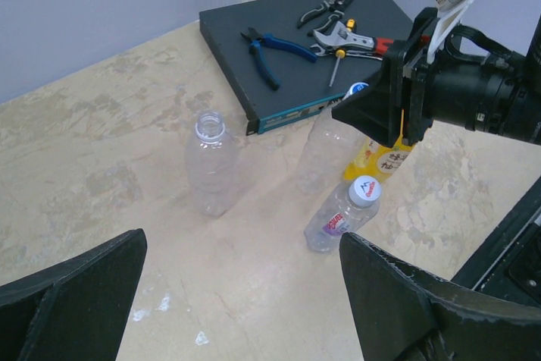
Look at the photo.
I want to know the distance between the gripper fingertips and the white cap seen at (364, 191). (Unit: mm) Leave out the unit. 245
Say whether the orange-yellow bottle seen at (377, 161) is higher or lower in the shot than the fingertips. higher
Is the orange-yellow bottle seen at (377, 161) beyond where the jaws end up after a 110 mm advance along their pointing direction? yes
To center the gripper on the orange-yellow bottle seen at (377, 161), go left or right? right
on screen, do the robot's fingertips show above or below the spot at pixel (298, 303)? above
